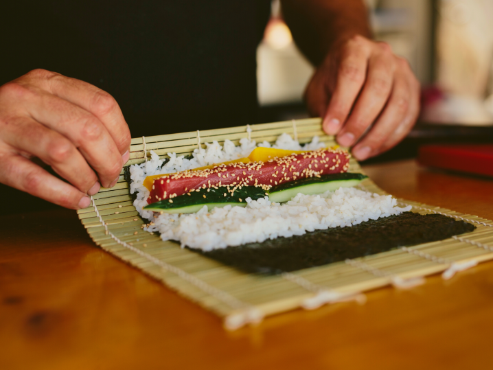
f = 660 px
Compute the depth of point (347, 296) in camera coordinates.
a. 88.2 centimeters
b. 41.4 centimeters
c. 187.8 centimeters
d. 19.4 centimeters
b

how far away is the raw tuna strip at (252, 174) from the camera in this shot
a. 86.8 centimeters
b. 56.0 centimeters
b

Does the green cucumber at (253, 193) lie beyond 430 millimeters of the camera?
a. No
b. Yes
b

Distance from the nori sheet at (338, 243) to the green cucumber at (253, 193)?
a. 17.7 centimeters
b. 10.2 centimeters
b

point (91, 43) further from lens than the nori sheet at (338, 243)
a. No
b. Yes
b

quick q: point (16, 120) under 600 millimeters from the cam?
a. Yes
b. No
a

